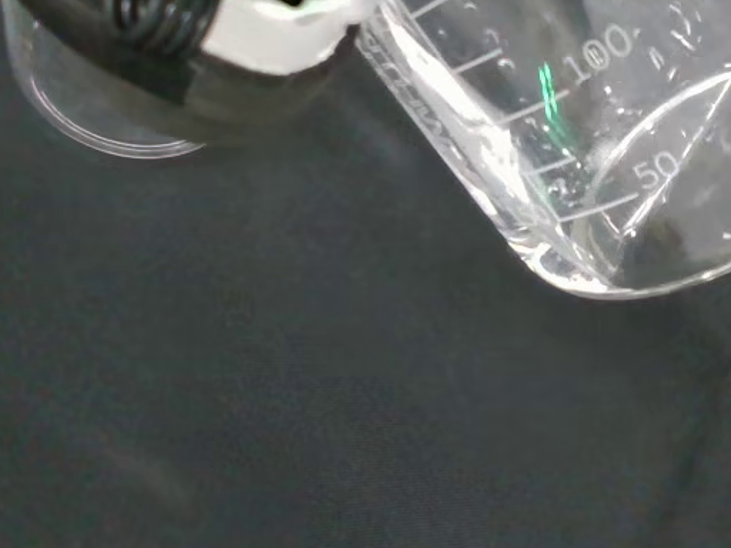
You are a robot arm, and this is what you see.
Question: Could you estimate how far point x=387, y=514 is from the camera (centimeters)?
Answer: Somewhere near 23.0 cm.

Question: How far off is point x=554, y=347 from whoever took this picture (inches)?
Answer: 10.3 in from the camera.

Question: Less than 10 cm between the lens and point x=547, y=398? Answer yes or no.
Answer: No

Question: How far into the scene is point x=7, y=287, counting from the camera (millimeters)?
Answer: That's 216 mm.

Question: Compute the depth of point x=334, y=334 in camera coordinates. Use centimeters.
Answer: Roughly 24.0 cm.

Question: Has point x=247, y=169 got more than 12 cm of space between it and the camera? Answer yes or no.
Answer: Yes

